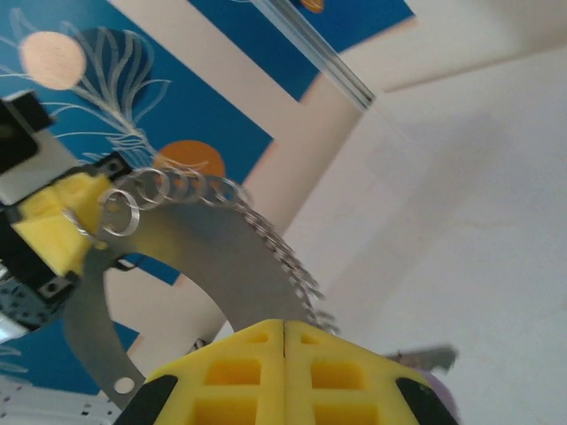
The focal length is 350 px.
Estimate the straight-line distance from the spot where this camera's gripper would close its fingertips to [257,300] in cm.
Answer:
10.9

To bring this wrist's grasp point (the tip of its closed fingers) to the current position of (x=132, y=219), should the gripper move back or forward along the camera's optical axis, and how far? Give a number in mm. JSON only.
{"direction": "forward", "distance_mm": 78}

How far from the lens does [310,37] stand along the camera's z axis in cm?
80.6

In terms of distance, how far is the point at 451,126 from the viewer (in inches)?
22.13

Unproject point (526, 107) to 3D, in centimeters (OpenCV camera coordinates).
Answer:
(33.0, -14.1, 46.4)

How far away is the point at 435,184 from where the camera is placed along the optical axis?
514mm

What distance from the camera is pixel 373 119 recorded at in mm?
790

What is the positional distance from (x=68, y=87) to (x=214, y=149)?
0.301 metres

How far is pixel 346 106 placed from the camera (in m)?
0.896

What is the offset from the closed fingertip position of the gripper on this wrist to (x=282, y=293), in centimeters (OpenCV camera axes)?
(-0.1, 1.3, 10.6)

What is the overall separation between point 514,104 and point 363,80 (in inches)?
16.75

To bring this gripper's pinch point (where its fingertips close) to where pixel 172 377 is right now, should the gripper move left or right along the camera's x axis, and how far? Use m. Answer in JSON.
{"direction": "left", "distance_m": 0.021}

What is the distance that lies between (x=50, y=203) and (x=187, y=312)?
666mm

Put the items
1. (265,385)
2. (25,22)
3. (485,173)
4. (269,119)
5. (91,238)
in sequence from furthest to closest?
(269,119)
(25,22)
(485,173)
(91,238)
(265,385)

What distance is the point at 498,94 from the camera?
0.521m

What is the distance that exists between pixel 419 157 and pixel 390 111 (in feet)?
0.705

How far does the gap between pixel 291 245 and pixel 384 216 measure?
0.788 feet

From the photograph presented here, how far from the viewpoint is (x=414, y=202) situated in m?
0.527

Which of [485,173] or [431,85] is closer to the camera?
[485,173]

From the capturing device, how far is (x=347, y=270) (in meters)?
0.556

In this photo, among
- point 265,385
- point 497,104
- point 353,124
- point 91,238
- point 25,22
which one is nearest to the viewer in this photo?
point 265,385

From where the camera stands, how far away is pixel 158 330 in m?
0.785

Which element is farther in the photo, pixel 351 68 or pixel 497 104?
pixel 351 68

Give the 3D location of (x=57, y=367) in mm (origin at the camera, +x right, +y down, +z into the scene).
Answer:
(-470, 326, 721)

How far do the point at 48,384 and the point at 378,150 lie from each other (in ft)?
2.736

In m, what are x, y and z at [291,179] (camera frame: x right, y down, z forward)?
(0.025, -0.082, 0.862)

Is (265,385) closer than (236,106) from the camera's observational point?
Yes
